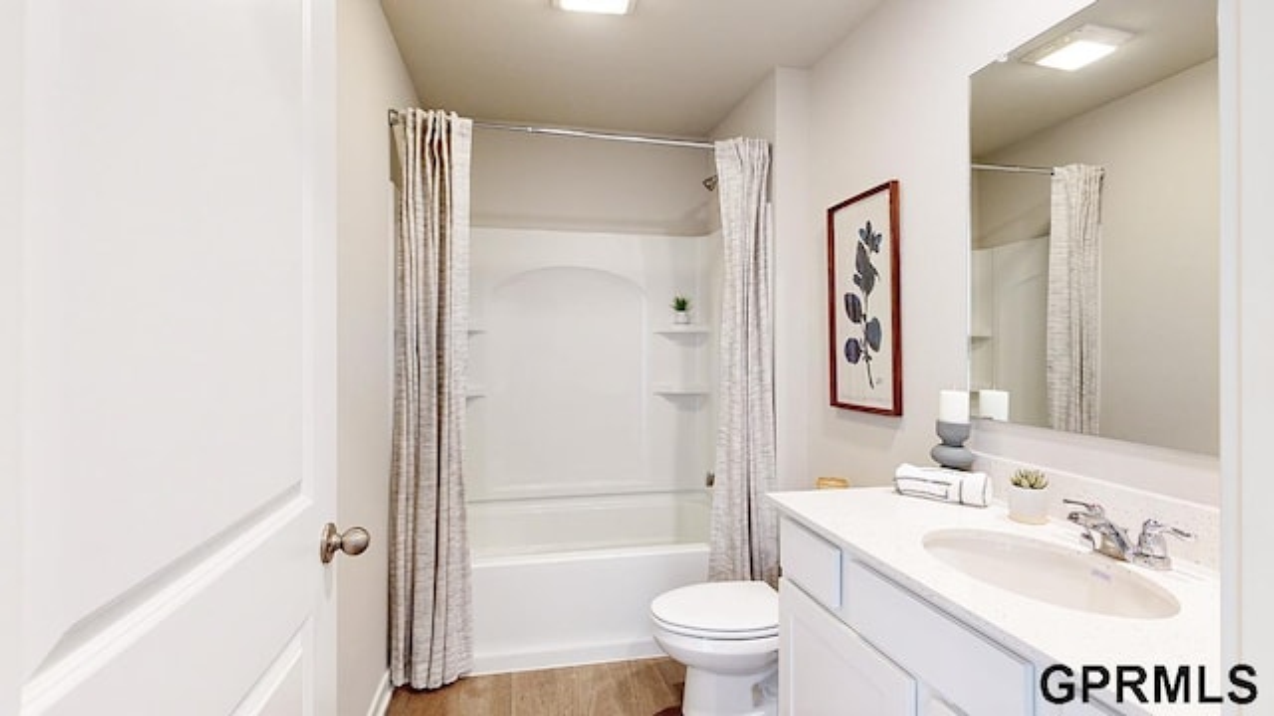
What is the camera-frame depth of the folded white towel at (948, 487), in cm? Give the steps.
Edges: (892, 479), (991, 491)
True span across the view ≈ 26.3 cm
Span in the image = √((991 − 892)² + (491 − 479)²) = 100 px
Focal length ≈ 600 px
Distance from the camera = focal length × true span / span in the image = 600 × 26.3 / 100 = 157.8 cm
